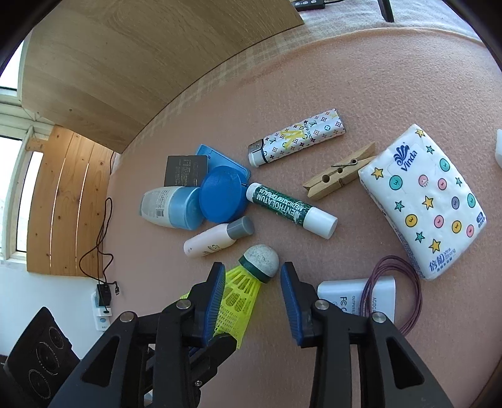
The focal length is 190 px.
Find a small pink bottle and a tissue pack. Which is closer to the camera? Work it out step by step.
Small pink bottle: at (222, 235), depth: about 15.4 cm
Tissue pack: at (401, 193), depth: about 7.5 cm
Compare the depths: 7.5 < 15.4
Closer: tissue pack
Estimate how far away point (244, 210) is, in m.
0.161
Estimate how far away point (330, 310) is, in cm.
7.1
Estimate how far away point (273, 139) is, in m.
0.143
